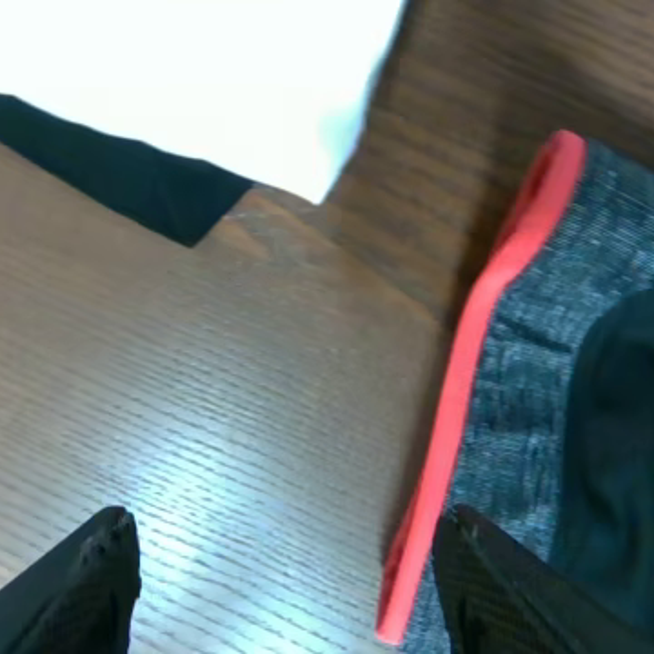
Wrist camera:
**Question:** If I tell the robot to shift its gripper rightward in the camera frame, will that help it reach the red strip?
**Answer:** yes

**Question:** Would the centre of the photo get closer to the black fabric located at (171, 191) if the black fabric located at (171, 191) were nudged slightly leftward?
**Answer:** no

